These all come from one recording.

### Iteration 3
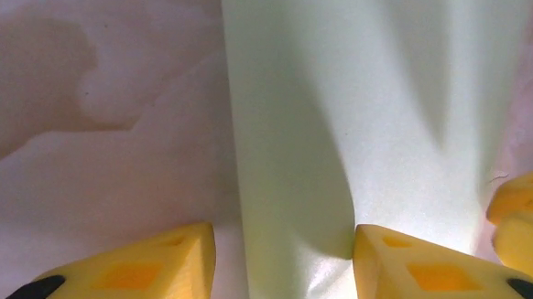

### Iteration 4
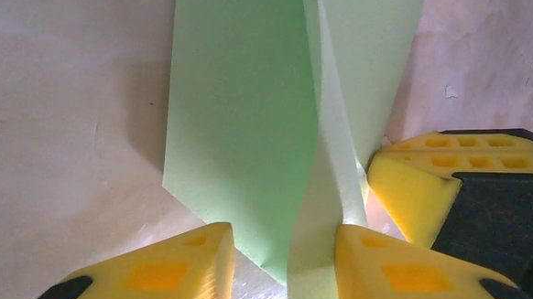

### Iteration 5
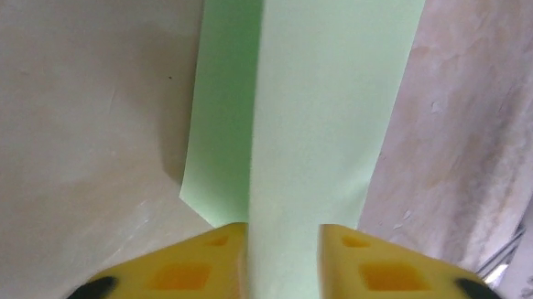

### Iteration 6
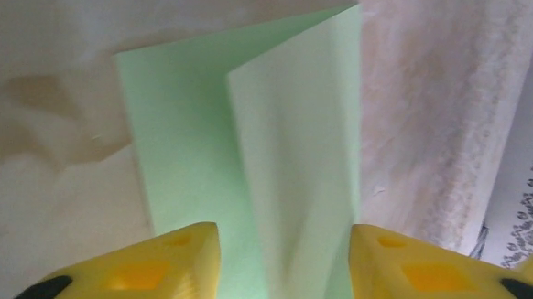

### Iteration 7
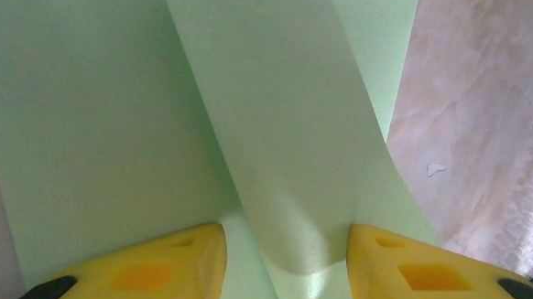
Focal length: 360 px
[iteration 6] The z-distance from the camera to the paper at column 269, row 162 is 4.9 inches.
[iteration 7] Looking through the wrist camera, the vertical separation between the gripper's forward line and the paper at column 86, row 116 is 1.7 inches up.
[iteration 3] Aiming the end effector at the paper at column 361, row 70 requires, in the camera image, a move up.
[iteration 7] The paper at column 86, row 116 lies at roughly 2.5 inches from the camera.
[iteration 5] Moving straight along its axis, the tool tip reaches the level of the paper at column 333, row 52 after 1.9 inches.
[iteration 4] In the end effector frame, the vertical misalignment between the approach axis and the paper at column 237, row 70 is 1.5 inches up.
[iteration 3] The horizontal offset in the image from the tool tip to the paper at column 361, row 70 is 0.9 inches right.
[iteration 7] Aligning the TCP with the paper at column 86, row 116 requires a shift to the left.
